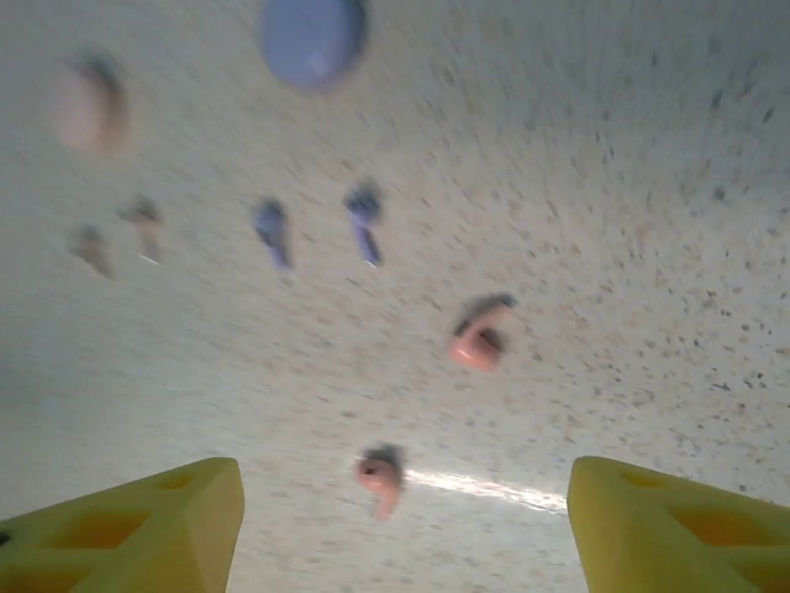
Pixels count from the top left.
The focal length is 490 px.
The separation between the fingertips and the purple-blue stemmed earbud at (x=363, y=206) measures 5.6 inches.
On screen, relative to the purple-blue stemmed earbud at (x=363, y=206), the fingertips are lower.
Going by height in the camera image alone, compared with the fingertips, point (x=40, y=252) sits higher.
